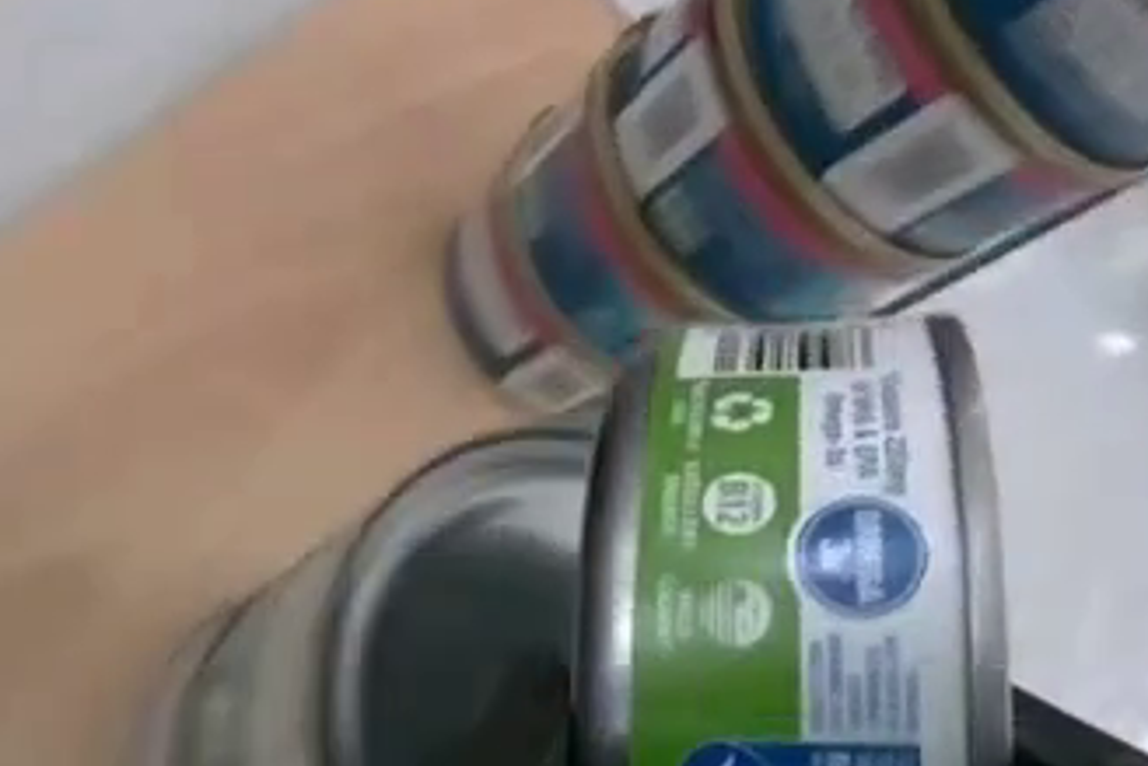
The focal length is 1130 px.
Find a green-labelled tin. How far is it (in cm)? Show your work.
Position in the image: (782, 722)
Edge pixels: (572, 715), (1009, 727)
Apparent span = √((1009 − 572)² + (727 − 715)²) = 437 px
Physical span ≈ 3.3 cm
Depth = focal length × physical span / apparent span = 1130 × 3.3 / 437 = 8.5 cm
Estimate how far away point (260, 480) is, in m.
0.296
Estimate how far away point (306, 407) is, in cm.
30.6
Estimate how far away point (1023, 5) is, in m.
0.181
